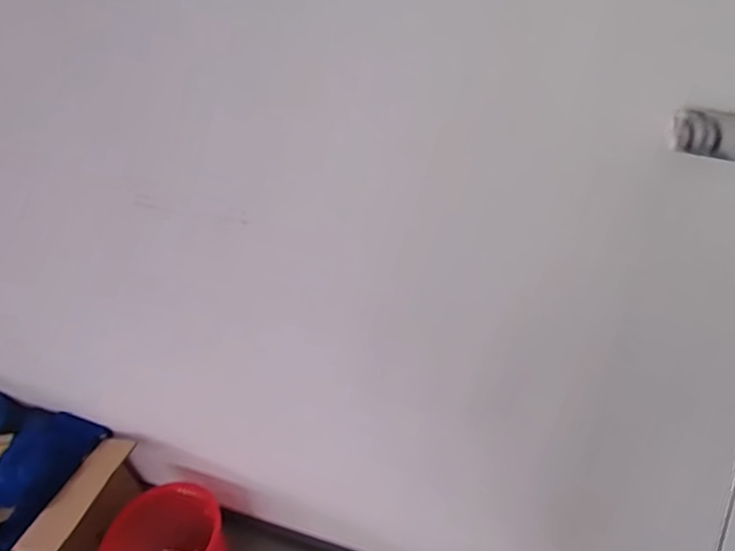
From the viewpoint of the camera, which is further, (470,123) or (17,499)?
(17,499)

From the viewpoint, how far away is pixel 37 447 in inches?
61.07

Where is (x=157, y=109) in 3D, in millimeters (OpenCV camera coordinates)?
(-534, -428, 1467)

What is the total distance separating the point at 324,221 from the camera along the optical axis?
4.801ft

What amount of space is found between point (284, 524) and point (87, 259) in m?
0.968

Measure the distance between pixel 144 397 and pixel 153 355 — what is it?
12.1 centimetres

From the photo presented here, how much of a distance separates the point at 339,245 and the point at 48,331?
2.990ft

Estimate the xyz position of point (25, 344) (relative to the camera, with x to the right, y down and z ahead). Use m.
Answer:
(-0.986, 0.200, 1.693)

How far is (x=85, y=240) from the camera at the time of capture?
1.713 meters

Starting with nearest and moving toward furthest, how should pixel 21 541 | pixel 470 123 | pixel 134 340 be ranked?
pixel 470 123 < pixel 21 541 < pixel 134 340

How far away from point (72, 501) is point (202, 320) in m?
0.538

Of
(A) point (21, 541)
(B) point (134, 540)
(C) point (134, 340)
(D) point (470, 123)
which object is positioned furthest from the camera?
(C) point (134, 340)

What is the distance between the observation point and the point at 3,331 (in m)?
1.700

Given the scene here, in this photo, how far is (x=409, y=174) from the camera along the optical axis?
1218 millimetres

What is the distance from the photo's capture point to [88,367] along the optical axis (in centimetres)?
167.9

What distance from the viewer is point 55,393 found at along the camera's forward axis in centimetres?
167.7

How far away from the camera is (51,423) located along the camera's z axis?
1609mm

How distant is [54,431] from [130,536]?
1.208 ft

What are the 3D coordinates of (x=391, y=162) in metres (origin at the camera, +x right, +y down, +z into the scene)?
(0.057, -0.252, 1.217)

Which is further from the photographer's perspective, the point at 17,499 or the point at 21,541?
the point at 17,499

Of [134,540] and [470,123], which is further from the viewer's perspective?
[134,540]

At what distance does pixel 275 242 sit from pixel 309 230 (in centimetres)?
10.6

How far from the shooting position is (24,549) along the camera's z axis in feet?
4.371
